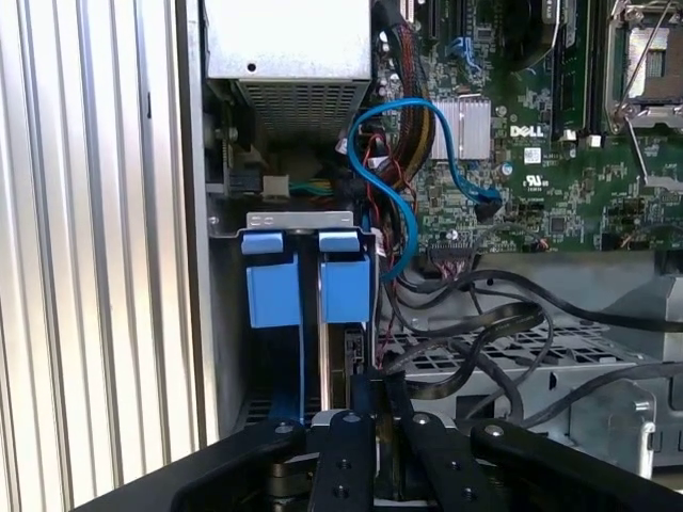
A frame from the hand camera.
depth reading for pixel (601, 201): 332 mm
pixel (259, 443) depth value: 97 mm
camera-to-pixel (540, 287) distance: 341 mm
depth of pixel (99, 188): 308 mm
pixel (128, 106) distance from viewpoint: 306 mm
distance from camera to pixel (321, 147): 301 mm
